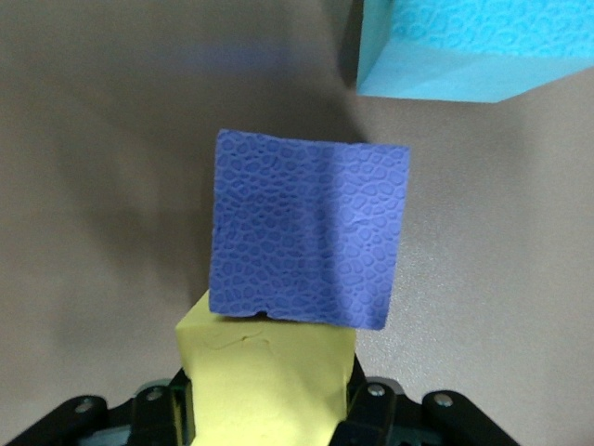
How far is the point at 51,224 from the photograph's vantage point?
0.585 feet

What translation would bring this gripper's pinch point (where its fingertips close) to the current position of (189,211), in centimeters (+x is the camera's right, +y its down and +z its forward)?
(-4.3, -6.6, 1.2)

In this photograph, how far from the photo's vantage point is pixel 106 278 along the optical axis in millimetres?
181

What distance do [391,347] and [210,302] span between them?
104mm

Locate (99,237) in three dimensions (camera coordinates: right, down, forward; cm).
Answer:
(-10.0, 0.6, 17.9)

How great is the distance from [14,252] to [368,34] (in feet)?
0.650

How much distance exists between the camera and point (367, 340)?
7.11 inches

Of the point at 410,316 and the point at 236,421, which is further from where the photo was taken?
the point at 410,316

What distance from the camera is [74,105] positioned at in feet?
0.561

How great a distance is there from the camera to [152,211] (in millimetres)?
176

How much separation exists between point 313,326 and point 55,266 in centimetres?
14.4

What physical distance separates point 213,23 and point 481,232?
0.525ft

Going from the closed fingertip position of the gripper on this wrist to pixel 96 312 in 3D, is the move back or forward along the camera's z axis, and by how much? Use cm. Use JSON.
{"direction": "forward", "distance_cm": 2.0}

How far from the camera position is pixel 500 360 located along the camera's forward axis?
0.589ft

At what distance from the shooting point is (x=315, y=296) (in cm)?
11.8

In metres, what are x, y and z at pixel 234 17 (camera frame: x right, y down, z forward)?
(-0.030, -0.095, 0.164)

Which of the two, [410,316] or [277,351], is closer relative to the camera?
[277,351]

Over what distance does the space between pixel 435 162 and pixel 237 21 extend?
0.113 meters

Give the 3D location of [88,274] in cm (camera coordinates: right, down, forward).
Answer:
(-10.7, 2.5, 18.1)

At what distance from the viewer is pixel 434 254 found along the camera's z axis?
174 mm

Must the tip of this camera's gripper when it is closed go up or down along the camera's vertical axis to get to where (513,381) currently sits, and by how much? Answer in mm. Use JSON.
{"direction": "down", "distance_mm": 20}

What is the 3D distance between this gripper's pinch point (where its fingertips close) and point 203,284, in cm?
5.0

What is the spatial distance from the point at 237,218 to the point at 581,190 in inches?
6.39

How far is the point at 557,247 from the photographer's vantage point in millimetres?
172

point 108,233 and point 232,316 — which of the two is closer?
point 232,316
